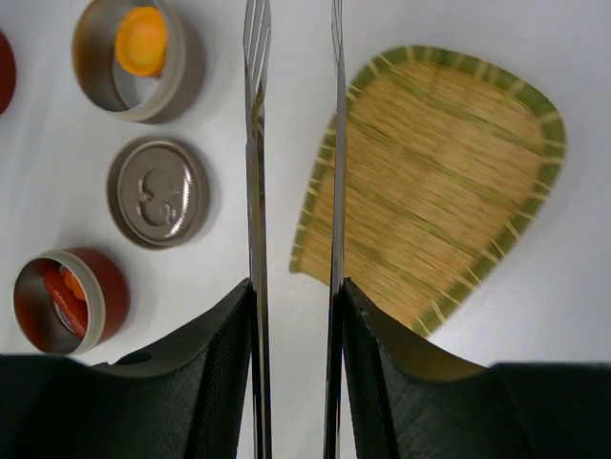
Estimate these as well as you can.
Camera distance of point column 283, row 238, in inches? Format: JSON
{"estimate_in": 14.2}
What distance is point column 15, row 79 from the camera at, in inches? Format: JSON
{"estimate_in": 17.2}
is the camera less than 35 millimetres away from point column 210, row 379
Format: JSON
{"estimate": false}
